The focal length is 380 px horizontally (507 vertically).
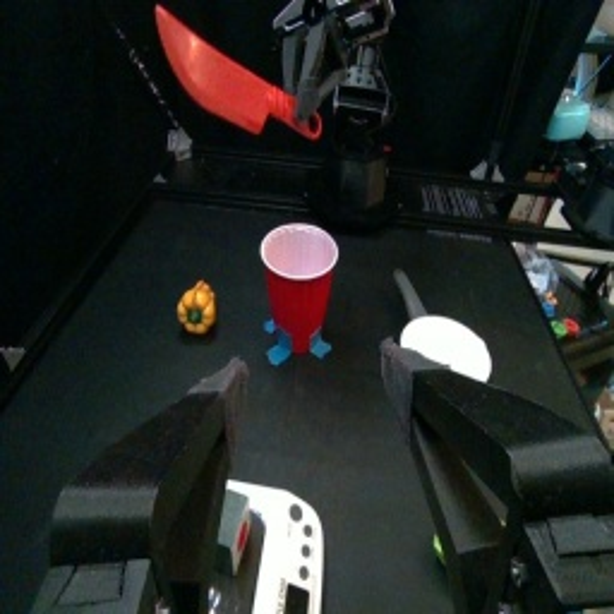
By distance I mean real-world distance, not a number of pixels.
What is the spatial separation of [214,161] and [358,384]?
0.661 metres

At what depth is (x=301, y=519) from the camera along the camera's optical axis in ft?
1.250

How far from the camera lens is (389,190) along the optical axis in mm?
853

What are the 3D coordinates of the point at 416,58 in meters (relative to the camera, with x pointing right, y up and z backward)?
(0.254, 0.443, -0.879)

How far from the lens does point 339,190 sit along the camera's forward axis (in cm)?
78.2

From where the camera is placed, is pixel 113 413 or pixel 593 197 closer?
pixel 113 413

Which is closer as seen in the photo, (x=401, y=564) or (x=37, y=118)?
(x=401, y=564)

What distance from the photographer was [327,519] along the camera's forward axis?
41.3 cm

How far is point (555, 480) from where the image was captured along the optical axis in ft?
0.235

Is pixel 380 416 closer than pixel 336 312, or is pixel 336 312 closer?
pixel 380 416

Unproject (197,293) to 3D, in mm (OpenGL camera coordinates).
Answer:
(-167, 18, -570)

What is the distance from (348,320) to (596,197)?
613 millimetres

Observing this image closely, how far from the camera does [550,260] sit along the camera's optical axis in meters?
1.118

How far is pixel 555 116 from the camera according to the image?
3.150 feet

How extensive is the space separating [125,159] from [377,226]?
20.92 inches

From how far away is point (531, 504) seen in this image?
0.071 m

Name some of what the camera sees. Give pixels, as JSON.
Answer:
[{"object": "knife", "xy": [221, 73]}]

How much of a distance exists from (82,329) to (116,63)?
1.351 ft
